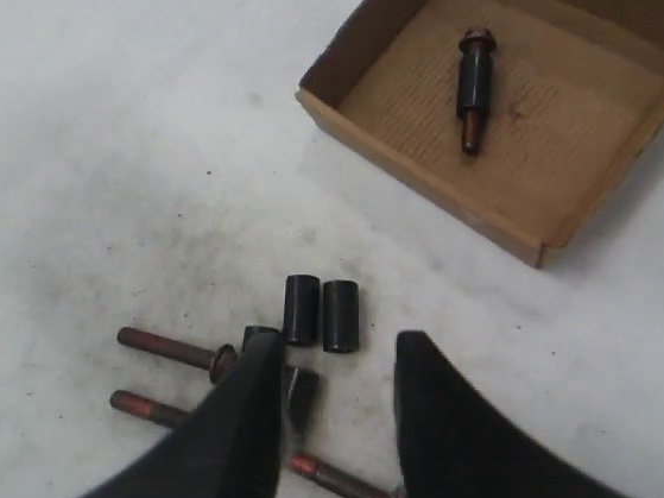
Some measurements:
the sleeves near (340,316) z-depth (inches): 11.4
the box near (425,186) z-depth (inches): 11.4
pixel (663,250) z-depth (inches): 10.9
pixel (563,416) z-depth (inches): 10.4
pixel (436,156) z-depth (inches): 12.6
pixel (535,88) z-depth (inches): 12.5
